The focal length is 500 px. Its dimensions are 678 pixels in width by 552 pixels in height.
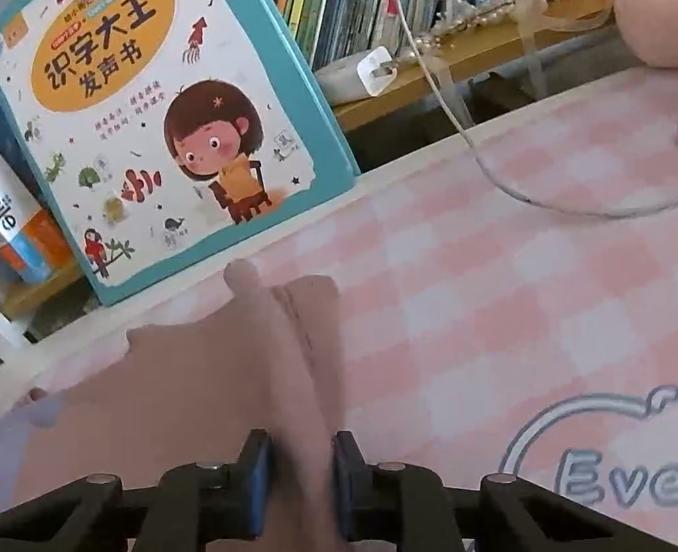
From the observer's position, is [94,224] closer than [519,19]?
No

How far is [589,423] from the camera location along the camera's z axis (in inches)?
5.20

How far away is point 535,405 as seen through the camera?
147mm

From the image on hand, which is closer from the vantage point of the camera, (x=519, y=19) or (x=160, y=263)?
(x=519, y=19)

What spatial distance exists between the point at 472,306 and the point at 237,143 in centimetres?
21.1

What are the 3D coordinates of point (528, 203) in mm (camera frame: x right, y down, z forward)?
(91, -36, 228)

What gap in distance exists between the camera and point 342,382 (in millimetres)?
192

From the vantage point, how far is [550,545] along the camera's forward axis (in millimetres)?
60

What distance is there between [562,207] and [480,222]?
0.04 meters

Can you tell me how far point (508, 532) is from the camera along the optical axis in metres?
0.07

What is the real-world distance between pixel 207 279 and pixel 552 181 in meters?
0.23

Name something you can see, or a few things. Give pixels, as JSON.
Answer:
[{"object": "white cable", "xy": [629, 213]}, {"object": "dusty-pink garment", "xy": [206, 388]}]

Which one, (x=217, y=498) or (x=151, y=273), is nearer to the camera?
(x=217, y=498)

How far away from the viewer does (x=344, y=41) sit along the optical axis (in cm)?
36.5

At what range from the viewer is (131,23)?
0.31 meters

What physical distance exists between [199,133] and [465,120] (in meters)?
0.18

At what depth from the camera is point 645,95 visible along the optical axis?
25.1cm

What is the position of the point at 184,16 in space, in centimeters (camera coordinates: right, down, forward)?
(-10.3, -18.4, 30.7)
